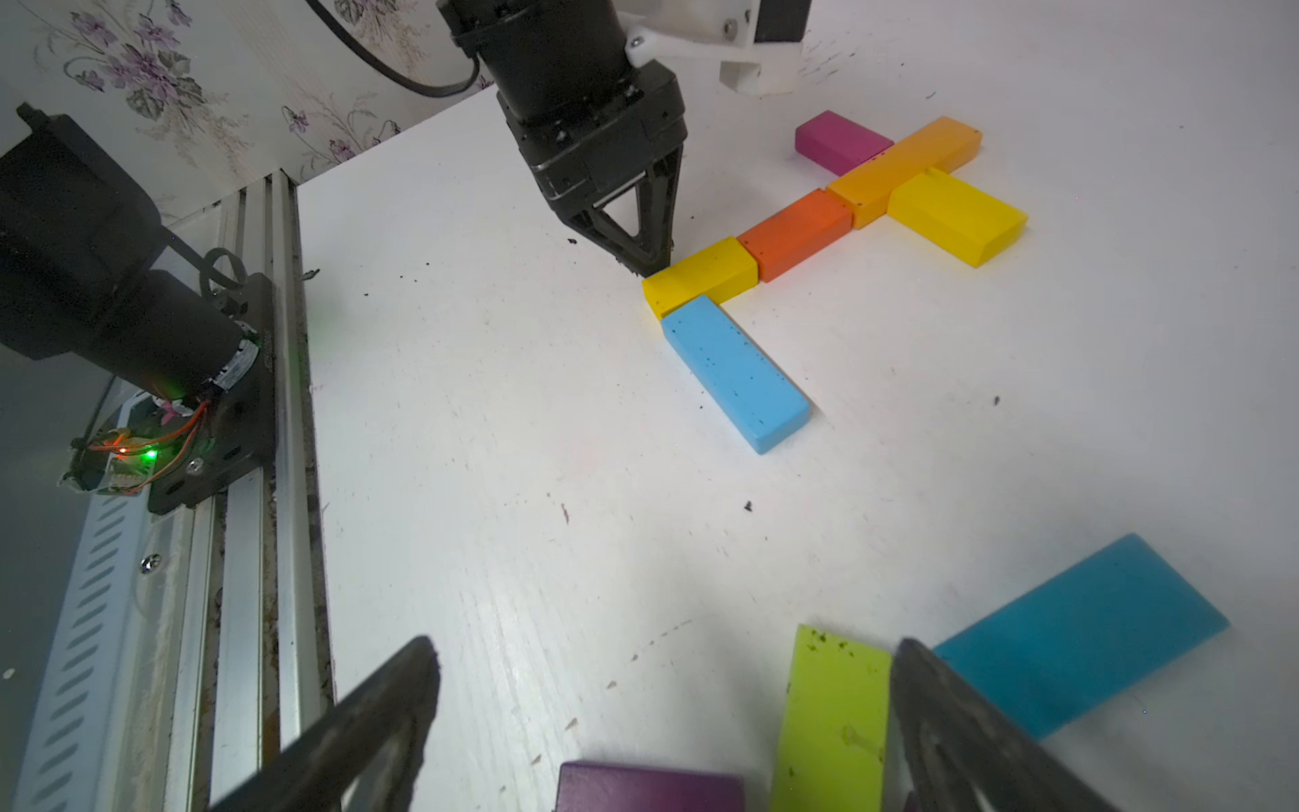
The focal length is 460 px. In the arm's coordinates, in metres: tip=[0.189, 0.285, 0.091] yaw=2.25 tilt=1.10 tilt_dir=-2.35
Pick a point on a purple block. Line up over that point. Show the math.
Purple block: at (650, 787)
Going straight down, the gripper lands at: (704, 700)
Gap right in the image ~ -0.017 m
Gap up in the image ~ -0.022 m
Image right, in the arm's axes = (cos(yaw), sin(yaw)) = (cos(2.25), sin(2.25)) = (-0.628, 0.778)
Image up, in the arm's axes = (-sin(yaw), cos(yaw)) = (-0.778, -0.628)
Move = gap right * image right + gap up * image up = -0.017 * (-0.628, 0.778) + (-0.022) * (-0.778, -0.628) = (0.028, 0.001) m
New position = tip + move = (0.189, 0.285) + (0.028, 0.001) = (0.217, 0.286) m
Length of the move = sqrt(0.028**2 + 0.001**2) = 0.028 m
Lined up to begin with (within 0.02 m)? 0.028 >= 0.02, so no
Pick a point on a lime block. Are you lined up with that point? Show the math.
Lime block: at (833, 710)
Going straight down, the gripper lands at: (704, 700)
Gap right in the image ~ 0.042 m
Gap up in the image ~ -0.004 m
Image right, in the arm's axes = (cos(yaw), sin(yaw)) = (cos(2.25), sin(2.25)) = (-0.628, 0.778)
Image up, in the arm's axes = (-sin(yaw), cos(yaw)) = (-0.778, -0.628)
Move = gap right * image right + gap up * image up = 0.042 * (-0.628, 0.778) + (-0.004) * (-0.778, -0.628) = (-0.023, 0.035) m
New position = tip + move = (0.189, 0.285) + (-0.023, 0.035) = (0.166, 0.320) m
Length of the move = sqrt((-0.023)**2 + 0.035**2) = 0.042 m
Lined up (within 0.02 m)? 0.042 >= 0.02, so no
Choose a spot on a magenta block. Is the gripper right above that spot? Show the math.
Magenta block: at (840, 141)
Going straight down, the gripper lands at: (704, 700)
Gap right in the image ~ 0.107 m
Gap up in the image ~ 0.286 m
Image right, in the arm's axes = (cos(yaw), sin(yaw)) = (cos(2.25), sin(2.25)) = (-0.628, 0.778)
Image up, in the arm's axes = (-sin(yaw), cos(yaw)) = (-0.778, -0.628)
Move = gap right * image right + gap up * image up = 0.107 * (-0.628, 0.778) + 0.286 * (-0.778, -0.628) = (-0.290, -0.096) m
New position = tip + move = (0.189, 0.285) + (-0.290, -0.096) = (-0.101, 0.189) m
Length of the move = sqrt((-0.290)**2 + (-0.096)**2) = 0.305 m
Lined up (within 0.02 m)? 0.305 >= 0.02, so no
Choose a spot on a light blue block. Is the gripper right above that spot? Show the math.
Light blue block: at (734, 372)
Going straight down, the gripper lands at: (704, 700)
Gap right in the image ~ 0.024 m
Gap up in the image ~ 0.123 m
Image right, in the arm's axes = (cos(yaw), sin(yaw)) = (cos(2.25), sin(2.25)) = (-0.628, 0.778)
Image up, in the arm's axes = (-sin(yaw), cos(yaw)) = (-0.778, -0.628)
Move = gap right * image right + gap up * image up = 0.024 * (-0.628, 0.778) + 0.123 * (-0.778, -0.628) = (-0.111, -0.059) m
New position = tip + move = (0.189, 0.285) + (-0.111, -0.059) = (0.078, 0.226) m
Length of the move = sqrt((-0.111)**2 + (-0.059)**2) = 0.126 m
Lined up (within 0.02 m)? 0.126 >= 0.02, so no
